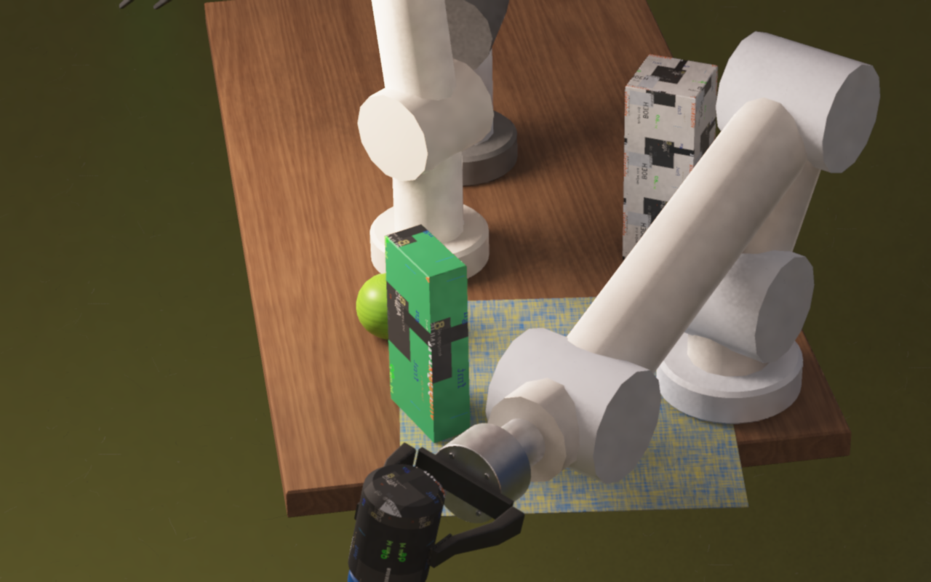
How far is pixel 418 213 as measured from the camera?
2550 millimetres

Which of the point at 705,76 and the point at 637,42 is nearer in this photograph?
the point at 705,76

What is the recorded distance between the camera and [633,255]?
2.253 meters

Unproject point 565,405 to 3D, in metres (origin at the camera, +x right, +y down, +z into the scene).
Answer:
(0.080, 0.092, 2.151)

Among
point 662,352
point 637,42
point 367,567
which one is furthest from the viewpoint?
point 637,42

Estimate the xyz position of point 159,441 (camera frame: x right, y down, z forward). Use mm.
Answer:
(-436, 214, 3816)

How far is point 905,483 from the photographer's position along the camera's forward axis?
145.70 inches

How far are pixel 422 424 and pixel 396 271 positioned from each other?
0.472 ft

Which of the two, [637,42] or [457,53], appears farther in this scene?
[637,42]

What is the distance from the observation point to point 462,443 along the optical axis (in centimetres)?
208.9

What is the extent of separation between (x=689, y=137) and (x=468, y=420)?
14.14 inches

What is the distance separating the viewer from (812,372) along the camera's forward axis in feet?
7.999

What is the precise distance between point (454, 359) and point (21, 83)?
256.2cm

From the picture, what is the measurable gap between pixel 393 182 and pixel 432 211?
0.156 feet

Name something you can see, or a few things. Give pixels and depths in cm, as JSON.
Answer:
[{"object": "box", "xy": [428, 332], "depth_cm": 229.6}]

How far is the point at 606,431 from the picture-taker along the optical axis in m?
2.157

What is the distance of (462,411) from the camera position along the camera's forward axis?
2.354 m

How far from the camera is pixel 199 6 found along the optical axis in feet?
16.284
